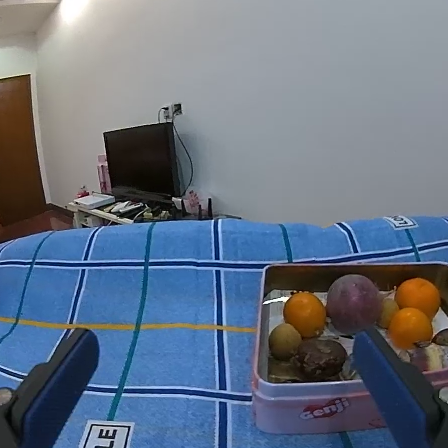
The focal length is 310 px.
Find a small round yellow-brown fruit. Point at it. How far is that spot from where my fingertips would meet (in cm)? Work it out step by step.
Where the fingertips would meet: pixel (224, 323), depth ~ 13.1 cm
Small round yellow-brown fruit: pixel (284, 340), depth ~ 23.2 cm
Forward = object depth - fingertip depth = 23.2 - 13.1 = 10.1 cm
Right of the fingertips ~ 4.8 cm
Down from the fingertips ~ 4.2 cm
Distance = sqrt(forward**2 + right**2 + down**2) = sqrt(10.1**2 + 4.8**2 + 4.2**2) = 11.9 cm
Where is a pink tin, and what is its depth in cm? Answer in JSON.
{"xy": [284, 408], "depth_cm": 15.8}
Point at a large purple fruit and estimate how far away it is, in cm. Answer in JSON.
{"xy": [354, 299], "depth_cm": 23.3}
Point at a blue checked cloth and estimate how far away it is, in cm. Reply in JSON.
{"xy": [168, 297], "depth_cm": 31.3}
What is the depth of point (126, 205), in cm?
200.4
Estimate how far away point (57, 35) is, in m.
2.599
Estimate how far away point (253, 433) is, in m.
0.172
